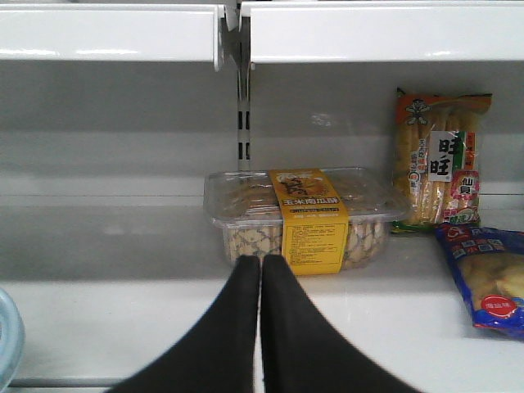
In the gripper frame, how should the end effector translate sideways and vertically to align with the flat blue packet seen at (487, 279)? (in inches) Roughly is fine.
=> 9 inches right / 7 inches down
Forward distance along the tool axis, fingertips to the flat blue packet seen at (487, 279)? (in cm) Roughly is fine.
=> 26 centimetres
